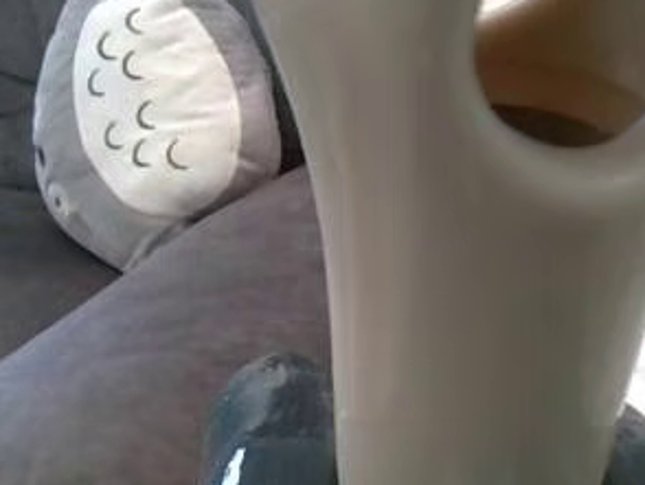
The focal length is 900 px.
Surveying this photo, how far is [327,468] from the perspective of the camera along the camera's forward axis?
0.226 ft

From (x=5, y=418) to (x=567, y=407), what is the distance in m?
0.530

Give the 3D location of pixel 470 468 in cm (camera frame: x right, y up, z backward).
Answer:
(1.0, -1.6, -6.1)

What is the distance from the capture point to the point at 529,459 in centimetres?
6.1

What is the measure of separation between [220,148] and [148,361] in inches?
12.96

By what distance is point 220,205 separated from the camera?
0.853 metres

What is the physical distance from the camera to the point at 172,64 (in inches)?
34.75

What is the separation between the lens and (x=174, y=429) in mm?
510

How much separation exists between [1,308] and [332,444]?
2.704 ft

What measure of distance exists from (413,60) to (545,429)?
1.17 inches

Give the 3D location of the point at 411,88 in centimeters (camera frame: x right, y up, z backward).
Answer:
(0.7, 1.2, -7.1)

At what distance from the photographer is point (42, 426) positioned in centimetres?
52.0

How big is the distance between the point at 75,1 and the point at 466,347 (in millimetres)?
966

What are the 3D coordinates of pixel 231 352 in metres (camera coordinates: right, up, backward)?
(-0.059, -0.071, -0.571)

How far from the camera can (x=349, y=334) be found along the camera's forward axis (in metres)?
0.062

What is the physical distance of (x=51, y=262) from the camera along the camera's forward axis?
3.005 ft

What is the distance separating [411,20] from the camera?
6.9 centimetres
